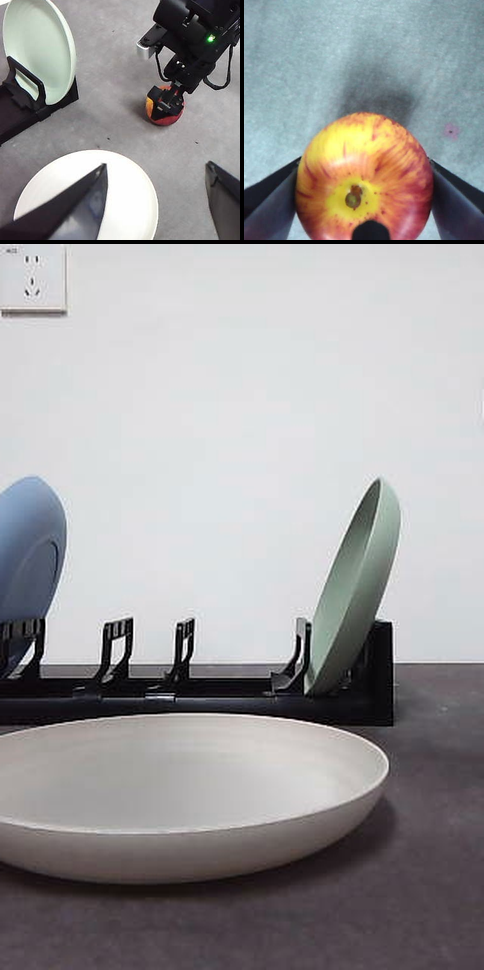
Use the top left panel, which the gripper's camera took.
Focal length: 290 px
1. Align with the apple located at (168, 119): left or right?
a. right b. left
a
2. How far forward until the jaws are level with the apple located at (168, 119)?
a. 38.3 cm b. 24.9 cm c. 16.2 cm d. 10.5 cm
a
